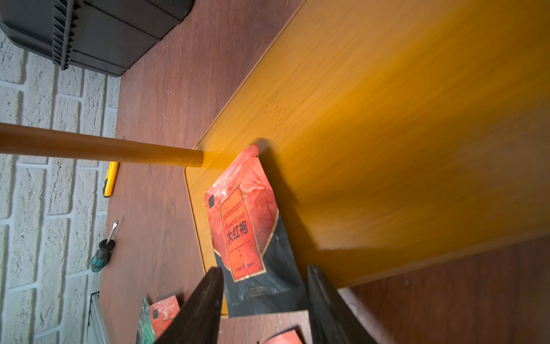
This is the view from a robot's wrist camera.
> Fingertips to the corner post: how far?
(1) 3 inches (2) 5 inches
(2)
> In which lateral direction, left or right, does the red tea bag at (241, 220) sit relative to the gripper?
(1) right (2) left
(2)
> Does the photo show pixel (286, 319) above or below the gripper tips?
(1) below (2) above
(1)
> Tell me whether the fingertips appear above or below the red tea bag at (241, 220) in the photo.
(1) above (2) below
(2)
